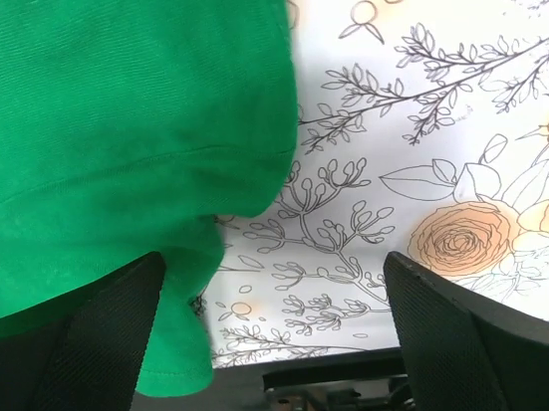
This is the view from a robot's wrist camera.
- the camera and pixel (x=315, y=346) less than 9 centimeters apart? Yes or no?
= No.
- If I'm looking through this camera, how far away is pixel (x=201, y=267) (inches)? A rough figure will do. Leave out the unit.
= 6
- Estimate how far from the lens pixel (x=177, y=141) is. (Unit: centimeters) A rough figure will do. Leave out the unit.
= 12
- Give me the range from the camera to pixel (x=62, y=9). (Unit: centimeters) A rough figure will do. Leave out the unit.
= 9
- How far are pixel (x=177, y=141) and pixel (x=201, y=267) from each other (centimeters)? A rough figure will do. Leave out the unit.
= 6
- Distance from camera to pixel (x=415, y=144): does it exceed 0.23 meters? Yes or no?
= No.
